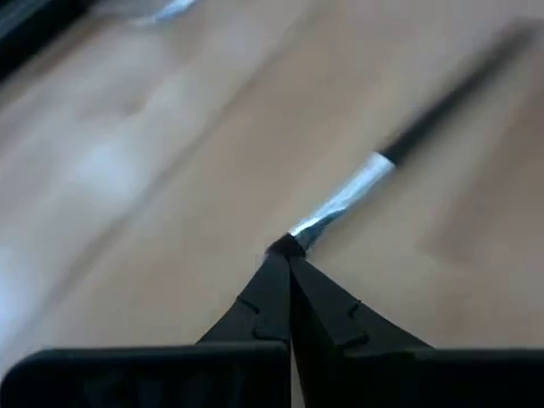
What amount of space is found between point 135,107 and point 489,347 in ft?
0.521

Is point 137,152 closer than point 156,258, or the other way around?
point 156,258

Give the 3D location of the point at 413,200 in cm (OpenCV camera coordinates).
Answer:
(4.4, -0.1, 11.6)

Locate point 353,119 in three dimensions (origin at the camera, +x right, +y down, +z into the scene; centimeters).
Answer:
(3.0, -3.1, 13.6)

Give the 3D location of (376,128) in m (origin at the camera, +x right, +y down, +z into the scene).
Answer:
(0.037, -0.027, 0.132)

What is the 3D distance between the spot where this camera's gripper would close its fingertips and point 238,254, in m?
0.019

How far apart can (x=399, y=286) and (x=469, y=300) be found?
0.018 m

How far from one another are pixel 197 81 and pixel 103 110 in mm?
47

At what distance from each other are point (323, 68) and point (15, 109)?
15.8 cm

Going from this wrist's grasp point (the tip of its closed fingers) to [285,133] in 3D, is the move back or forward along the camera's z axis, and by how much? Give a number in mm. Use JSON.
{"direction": "forward", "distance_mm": 30}

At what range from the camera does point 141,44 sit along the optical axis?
18.9cm

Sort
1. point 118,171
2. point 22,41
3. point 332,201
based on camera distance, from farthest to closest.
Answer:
point 22,41 > point 118,171 > point 332,201

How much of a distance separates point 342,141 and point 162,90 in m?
0.088

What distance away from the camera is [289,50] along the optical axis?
0.162 meters

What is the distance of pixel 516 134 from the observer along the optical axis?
0.393 feet

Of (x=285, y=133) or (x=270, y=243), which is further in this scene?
(x=285, y=133)

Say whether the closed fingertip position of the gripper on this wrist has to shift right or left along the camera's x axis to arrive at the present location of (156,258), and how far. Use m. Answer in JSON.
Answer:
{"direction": "left", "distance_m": 0.045}

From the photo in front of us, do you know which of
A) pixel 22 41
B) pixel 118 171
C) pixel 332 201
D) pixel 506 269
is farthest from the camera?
pixel 22 41

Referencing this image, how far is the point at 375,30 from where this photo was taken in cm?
15.7

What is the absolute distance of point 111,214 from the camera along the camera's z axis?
0.137 m

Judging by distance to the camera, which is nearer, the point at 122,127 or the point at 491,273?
the point at 491,273

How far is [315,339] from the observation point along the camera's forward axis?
0.073 meters

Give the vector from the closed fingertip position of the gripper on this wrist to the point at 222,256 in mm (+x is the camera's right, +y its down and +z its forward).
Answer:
(-22, -3, 9)

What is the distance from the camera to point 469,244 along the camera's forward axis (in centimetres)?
10.6

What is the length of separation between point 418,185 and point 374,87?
0.046 m

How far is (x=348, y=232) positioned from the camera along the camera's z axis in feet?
0.376

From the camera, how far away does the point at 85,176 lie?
0.150 m
